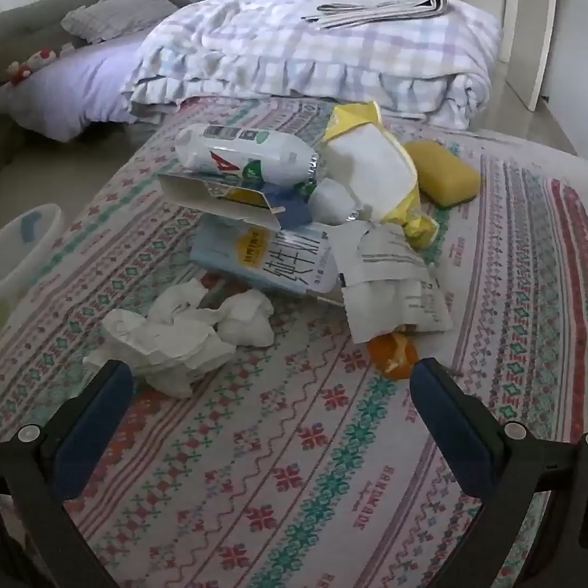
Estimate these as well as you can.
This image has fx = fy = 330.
the white bottle at pixel <281, 159>–the patterned bedspread at pixel <299, 470> distance: 189 millimeters.
estimated width of the white bottle: 35 millimeters.
more distant: the patterned bedspread at pixel <299, 470> or the white bottle: The white bottle.
